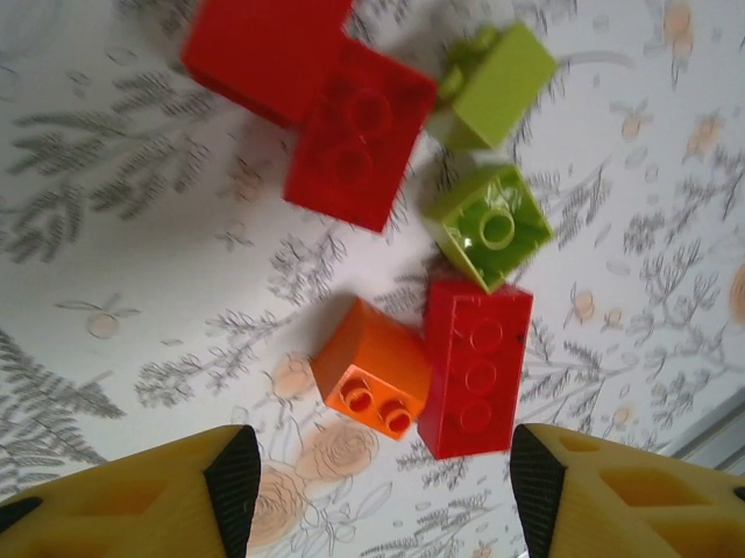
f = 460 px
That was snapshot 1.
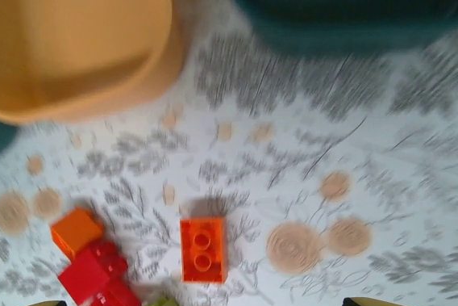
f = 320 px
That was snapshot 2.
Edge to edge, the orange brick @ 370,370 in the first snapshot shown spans 0.041 metres.
